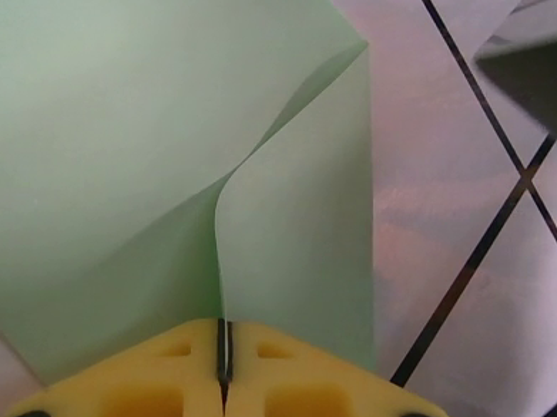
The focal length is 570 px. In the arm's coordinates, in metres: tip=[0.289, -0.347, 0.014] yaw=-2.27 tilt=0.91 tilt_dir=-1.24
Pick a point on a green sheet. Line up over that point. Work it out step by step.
Green sheet: at (43, 10)
Where the gripper would land: (205, 348)
Error right in the picture ~ -0.034 m
Error up in the picture ~ 0.055 m
Picture right, in the arm's axes = (cos(yaw), sin(yaw)) = (cos(-2.27), sin(-2.27)) = (-0.644, -0.765)
Picture up, in the arm's axes = (-sin(yaw), cos(yaw)) = (0.765, -0.644)
Move = error right * picture right + error up * picture up = -0.034 * (-0.644, -0.765) + 0.055 * (0.765, -0.644) = (0.064, -0.009) m
Target = tip + move = (0.289, -0.347) + (0.064, -0.009) = (0.353, -0.356) m
Length of the move = sqrt(0.064**2 + (-0.009)**2) = 0.065 m
Lined up before the move (within 0.02 m)? 0.065 >= 0.02, so no
